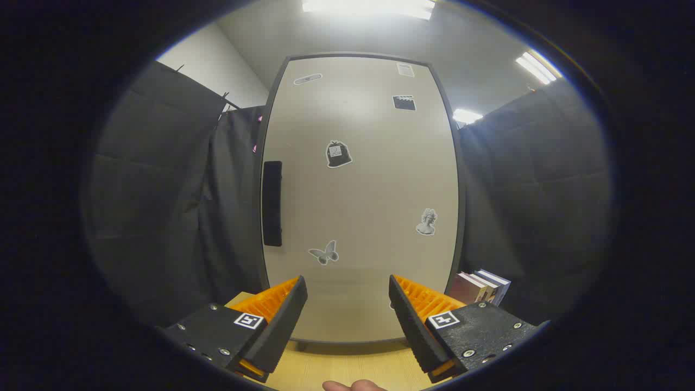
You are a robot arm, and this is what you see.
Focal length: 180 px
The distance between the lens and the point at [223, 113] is 88 centimetres.
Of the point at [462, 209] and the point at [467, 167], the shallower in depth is the point at [462, 209].
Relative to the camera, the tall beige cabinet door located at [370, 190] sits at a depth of 27 centimetres.
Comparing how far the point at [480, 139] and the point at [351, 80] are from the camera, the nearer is the point at [351, 80].
